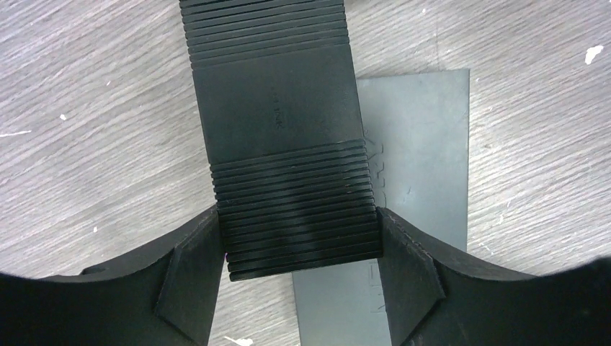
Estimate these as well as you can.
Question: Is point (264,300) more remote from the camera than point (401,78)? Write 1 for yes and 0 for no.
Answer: 1

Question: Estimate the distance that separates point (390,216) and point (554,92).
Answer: 13.4 centimetres

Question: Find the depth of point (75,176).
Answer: 19.4 centimetres

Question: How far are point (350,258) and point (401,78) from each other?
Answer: 10.0 centimetres

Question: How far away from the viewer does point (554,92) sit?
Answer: 17.5 centimetres

